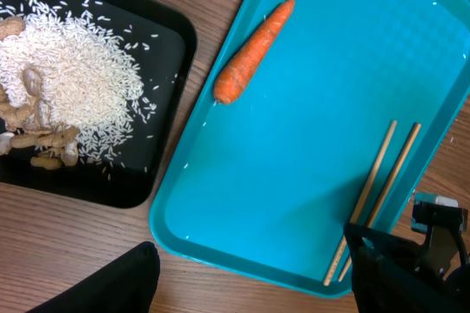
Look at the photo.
- left or right for the carrot
- Left
- Side offset from my fingertips to the black tray at (78, 182)? A rough figure will do.
- Left 179 millimetres
- My fingers need to get to the teal tray at (372, 62). Left or right, up or down, forward or back, by how much each? A rough figure will do.
- Right 138 millimetres, up 26 millimetres, forward 280 millimetres
- What's the approach-axis offset to the carrot from the fingertips? A rough figure will do.
- Approx. 214 millimetres
